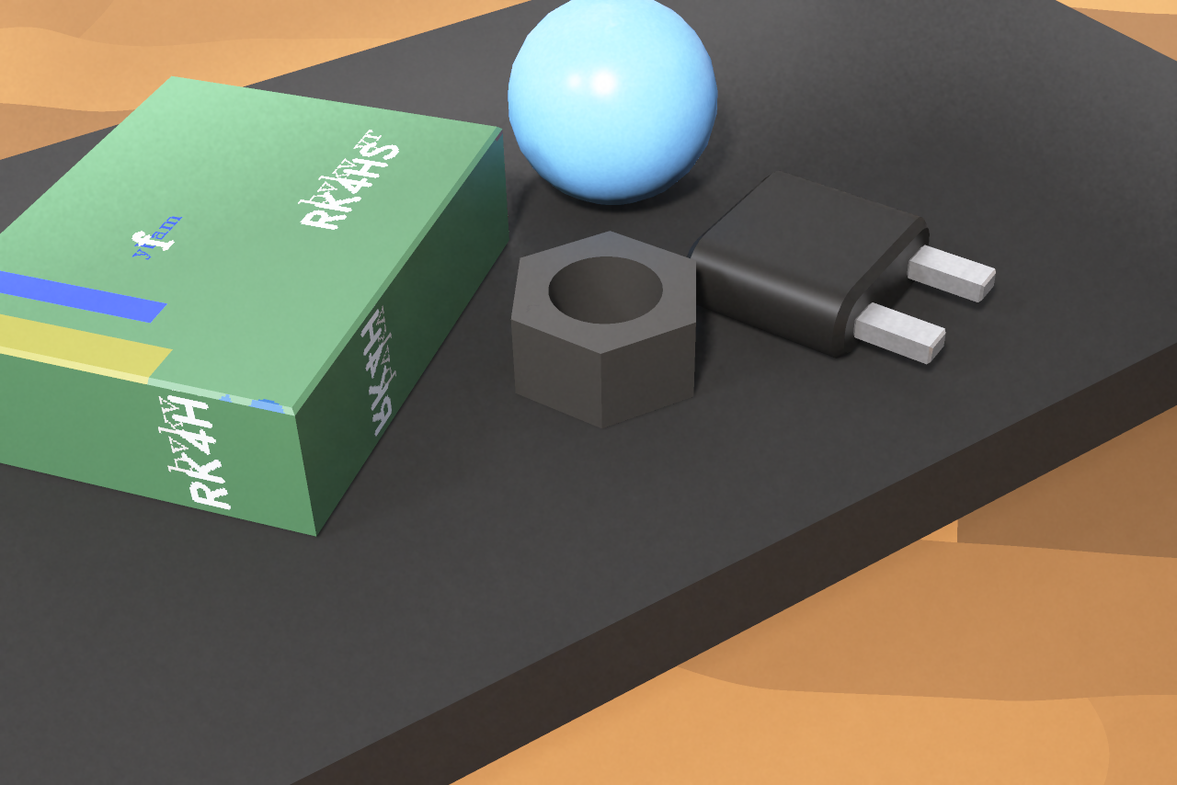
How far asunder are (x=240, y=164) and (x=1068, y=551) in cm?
16.6

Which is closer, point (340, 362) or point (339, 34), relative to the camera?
point (340, 362)

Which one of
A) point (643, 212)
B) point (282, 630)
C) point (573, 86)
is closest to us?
point (282, 630)

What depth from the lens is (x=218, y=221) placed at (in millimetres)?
283

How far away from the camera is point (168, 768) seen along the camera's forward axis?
22.5 centimetres

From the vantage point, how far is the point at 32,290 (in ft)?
0.879

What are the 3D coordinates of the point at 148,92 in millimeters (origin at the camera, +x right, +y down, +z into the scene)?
(-114, -78, 412)

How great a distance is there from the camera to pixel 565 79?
0.306 m

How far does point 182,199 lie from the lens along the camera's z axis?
289 mm

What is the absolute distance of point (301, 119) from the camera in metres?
0.310

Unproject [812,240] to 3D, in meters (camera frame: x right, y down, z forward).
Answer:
(0.042, -0.028, 0.297)

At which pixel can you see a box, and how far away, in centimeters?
(240, 295), 26.6 centimeters

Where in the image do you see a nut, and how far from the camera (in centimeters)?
(606, 355), 26.9 centimeters

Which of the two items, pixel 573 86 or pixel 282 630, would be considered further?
pixel 573 86

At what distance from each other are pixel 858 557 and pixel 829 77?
0.473ft

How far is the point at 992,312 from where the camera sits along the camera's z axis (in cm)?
30.3

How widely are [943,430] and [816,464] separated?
0.025 m

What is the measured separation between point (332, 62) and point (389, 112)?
0.082 metres

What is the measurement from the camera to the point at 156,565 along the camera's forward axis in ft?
0.839
